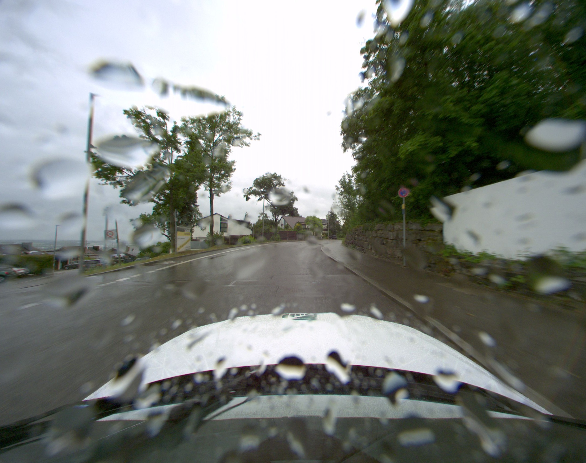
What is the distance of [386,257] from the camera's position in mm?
11384

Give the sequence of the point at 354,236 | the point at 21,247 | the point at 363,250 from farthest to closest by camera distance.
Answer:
the point at 21,247 > the point at 354,236 > the point at 363,250

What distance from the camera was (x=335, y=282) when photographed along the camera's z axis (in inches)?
259

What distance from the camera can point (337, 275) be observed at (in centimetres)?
758

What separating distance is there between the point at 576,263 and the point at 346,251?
11.9 m

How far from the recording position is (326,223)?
76.9 m

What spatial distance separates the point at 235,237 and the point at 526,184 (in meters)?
41.6

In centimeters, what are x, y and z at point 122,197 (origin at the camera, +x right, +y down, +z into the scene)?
(-1237, -230, 1557)

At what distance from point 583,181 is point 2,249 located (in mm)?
67001

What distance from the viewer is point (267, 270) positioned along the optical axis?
876 cm

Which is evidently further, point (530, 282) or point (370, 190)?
point (370, 190)

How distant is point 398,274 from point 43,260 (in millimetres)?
39265

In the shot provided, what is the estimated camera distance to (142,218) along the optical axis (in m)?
28.2

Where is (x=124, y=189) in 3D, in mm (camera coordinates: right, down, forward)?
(-11872, -2788, 15051)

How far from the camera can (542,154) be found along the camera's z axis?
953 cm

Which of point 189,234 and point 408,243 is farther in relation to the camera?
point 189,234

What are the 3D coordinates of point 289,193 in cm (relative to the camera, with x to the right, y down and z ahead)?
(-148, -693, 4199)

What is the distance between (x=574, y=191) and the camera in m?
4.77

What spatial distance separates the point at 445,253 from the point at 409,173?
19.9ft

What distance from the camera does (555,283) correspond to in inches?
162

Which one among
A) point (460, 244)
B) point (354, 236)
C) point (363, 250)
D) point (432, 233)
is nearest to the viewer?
point (460, 244)

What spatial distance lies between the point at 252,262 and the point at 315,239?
4443cm

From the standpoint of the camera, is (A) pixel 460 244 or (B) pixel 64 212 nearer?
(A) pixel 460 244
